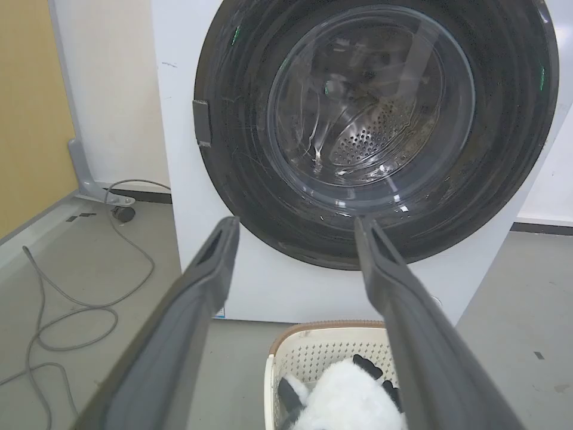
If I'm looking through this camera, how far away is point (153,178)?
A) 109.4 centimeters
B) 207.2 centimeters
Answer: A
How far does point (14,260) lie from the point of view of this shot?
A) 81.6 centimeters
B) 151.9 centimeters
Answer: A
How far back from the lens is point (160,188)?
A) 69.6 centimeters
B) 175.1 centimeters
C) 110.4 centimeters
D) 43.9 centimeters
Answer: C
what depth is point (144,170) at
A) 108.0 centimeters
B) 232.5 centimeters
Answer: A
